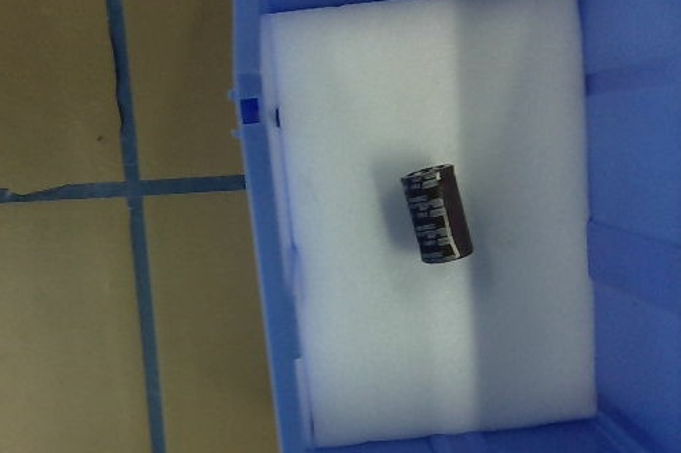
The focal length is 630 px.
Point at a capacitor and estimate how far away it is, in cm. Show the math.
Location: (431, 194)
Endpoints: (426, 168), (448, 261)
Span in the image = sqrt((448 - 426)^2 + (261 - 168)^2) = 96 px
Actual span ≈ 5.6 cm
Depth = focal length * actual span / span in the image = 630 * 5.6 / 96 = 36.8 cm
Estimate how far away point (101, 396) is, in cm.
43.1
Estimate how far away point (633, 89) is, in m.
0.33
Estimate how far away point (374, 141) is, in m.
0.39
